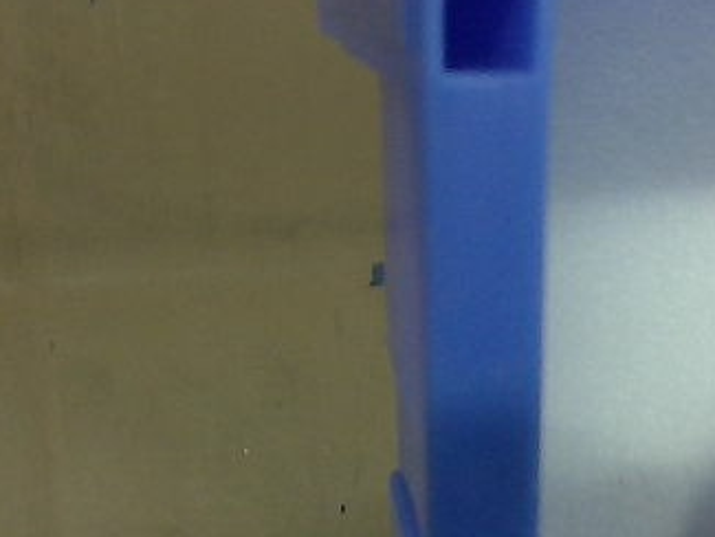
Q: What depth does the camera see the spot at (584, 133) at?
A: roughly 20.1 cm
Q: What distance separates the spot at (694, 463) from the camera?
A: roughly 21.8 cm
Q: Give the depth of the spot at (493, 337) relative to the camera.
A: roughly 10.0 cm
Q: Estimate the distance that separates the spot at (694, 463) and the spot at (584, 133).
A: roughly 7.7 cm
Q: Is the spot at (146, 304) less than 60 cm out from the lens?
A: yep
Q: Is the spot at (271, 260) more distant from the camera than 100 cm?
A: nope
